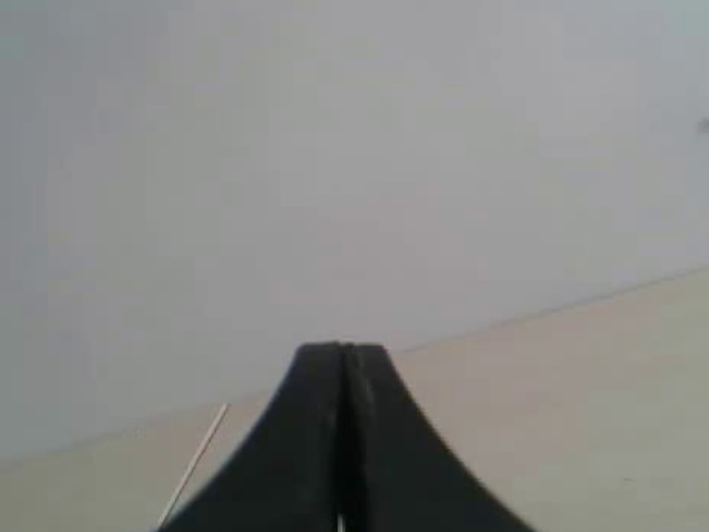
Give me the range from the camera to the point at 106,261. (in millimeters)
Somewhere near 703 mm.
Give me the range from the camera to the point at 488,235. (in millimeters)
Somewhere near 683 mm.
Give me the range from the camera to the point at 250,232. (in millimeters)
Somewhere near 688 mm.
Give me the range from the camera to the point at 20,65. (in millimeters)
Somewhere near 620 mm.
